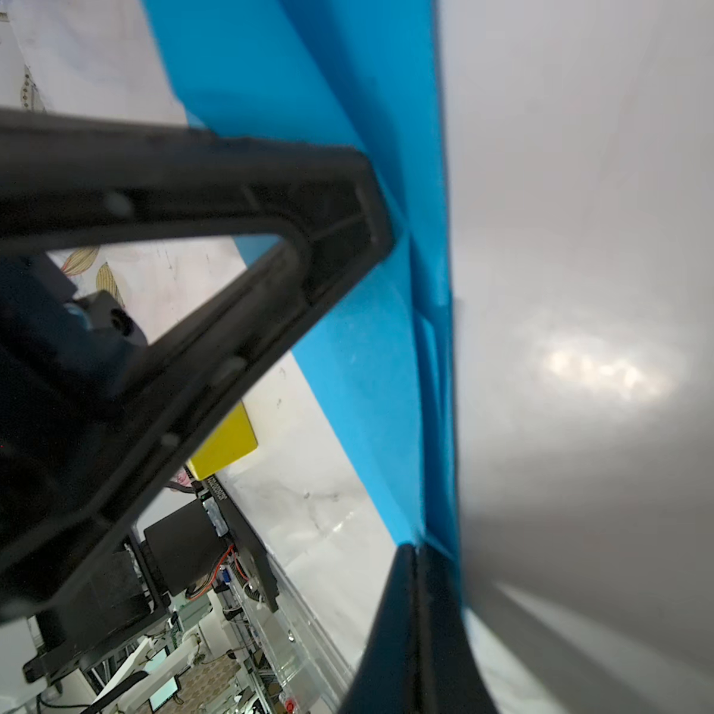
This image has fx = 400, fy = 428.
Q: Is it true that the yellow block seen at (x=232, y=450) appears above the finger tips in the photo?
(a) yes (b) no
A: a
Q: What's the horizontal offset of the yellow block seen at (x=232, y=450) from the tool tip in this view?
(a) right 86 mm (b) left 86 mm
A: b
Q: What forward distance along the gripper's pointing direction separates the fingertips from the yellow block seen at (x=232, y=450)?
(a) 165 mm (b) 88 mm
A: b
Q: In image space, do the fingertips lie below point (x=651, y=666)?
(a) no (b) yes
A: a
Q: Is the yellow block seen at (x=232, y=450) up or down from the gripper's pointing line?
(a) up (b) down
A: b
